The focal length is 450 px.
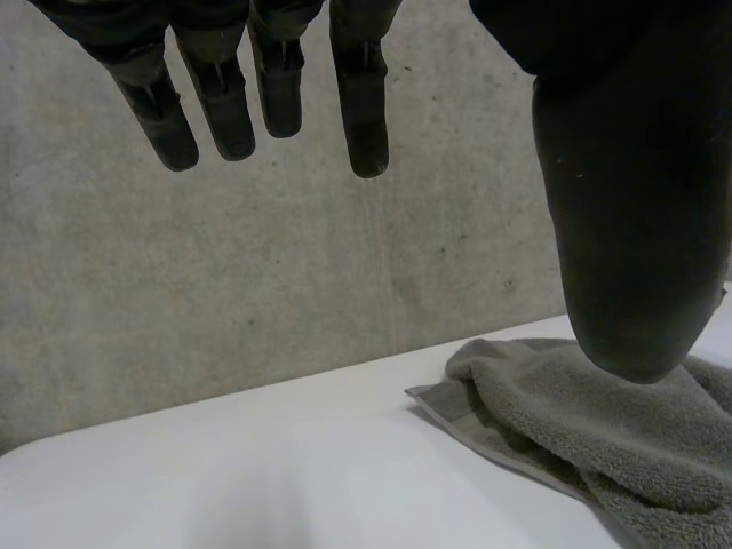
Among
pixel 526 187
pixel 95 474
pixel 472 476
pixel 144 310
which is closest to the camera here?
pixel 472 476

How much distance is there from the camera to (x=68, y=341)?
1.960ft

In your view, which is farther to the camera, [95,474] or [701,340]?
[701,340]

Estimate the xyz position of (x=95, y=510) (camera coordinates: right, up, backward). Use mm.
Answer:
(-276, -237, -452)

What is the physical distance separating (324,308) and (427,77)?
0.374 m

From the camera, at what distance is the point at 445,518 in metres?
0.386

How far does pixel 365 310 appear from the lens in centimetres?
69.5

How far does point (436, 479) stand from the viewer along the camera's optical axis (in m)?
0.431

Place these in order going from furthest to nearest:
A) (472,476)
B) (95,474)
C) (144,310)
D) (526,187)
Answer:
(526,187) > (144,310) > (95,474) > (472,476)

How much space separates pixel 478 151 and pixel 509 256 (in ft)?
0.586

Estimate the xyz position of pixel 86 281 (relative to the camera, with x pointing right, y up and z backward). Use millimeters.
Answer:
(-372, -5, -591)

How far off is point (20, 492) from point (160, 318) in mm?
244

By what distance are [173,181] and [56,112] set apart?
154mm

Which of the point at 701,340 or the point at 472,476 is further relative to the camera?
the point at 701,340

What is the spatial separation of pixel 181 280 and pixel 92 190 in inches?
6.25

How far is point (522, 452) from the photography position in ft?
1.426

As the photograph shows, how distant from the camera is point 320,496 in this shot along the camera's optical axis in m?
0.431

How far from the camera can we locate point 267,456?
0.500 meters

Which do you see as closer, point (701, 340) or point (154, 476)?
point (154, 476)

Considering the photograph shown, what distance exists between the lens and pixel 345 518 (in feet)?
1.315

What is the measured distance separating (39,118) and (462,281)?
62.0 centimetres

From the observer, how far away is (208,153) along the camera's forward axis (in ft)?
1.968

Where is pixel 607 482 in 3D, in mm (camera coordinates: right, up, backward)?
(190, -161, -351)
